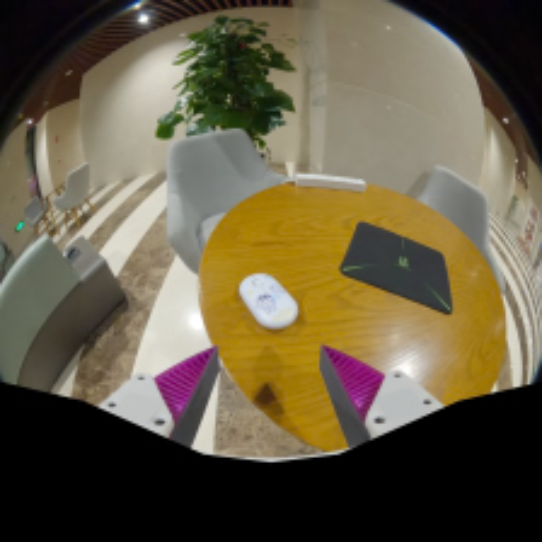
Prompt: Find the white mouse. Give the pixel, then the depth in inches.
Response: (267, 301), 11.1 inches

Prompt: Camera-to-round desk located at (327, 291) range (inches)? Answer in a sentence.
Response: That's 12.8 inches.

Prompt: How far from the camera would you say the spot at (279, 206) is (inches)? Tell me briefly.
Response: 20.8 inches, roughly.

